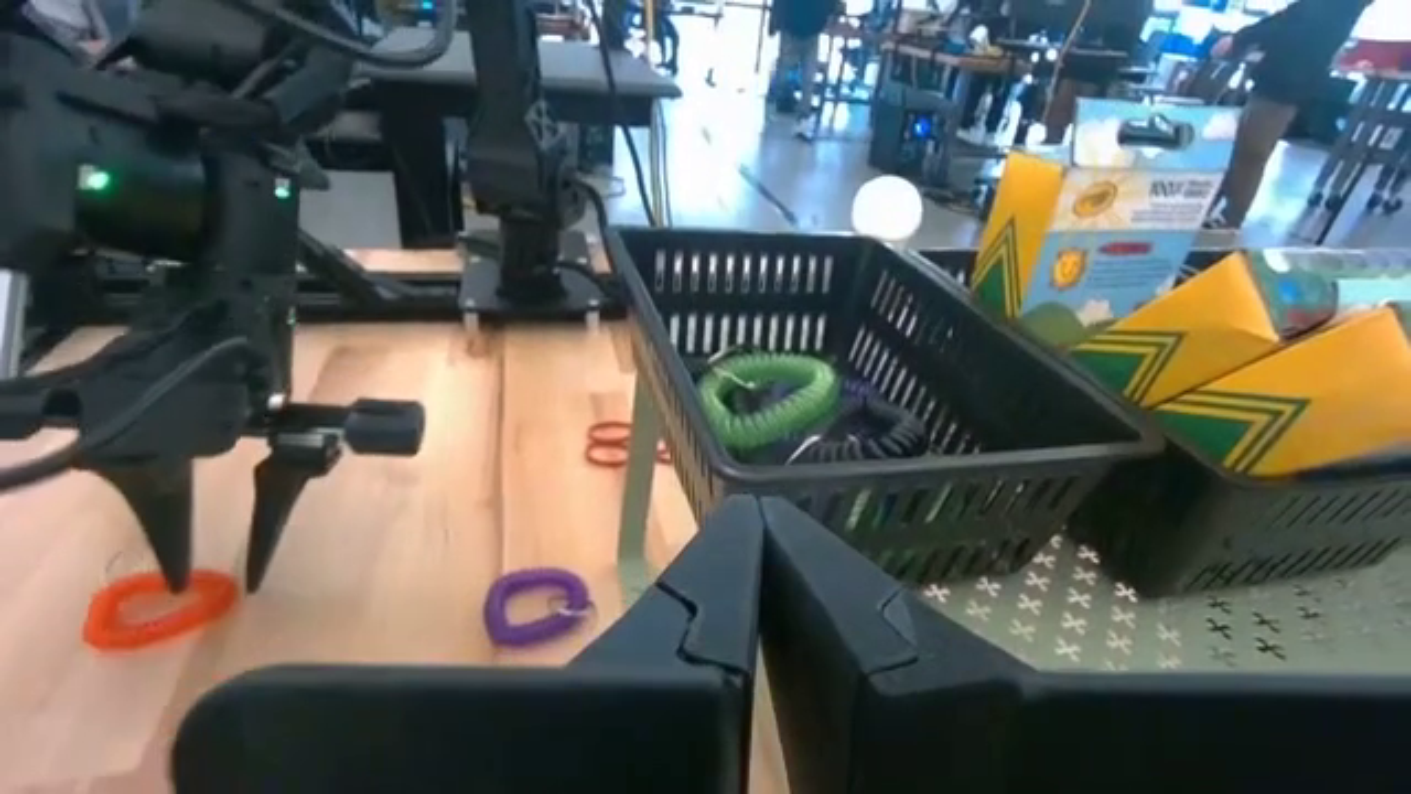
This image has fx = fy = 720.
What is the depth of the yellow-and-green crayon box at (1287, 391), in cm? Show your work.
Actual span ~ 2.7 cm
Edge pixels: (1276, 350), (1310, 469)
Span in the image = sqrt((1310 - 1276)**2 + (469 - 350)**2) = 124 px
Distance from the camera = focal length * actual span / span in the image = 720 * 2.7 / 124 = 15.7 cm
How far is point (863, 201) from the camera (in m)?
0.612
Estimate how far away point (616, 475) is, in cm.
47.4
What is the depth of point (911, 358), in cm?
25.6
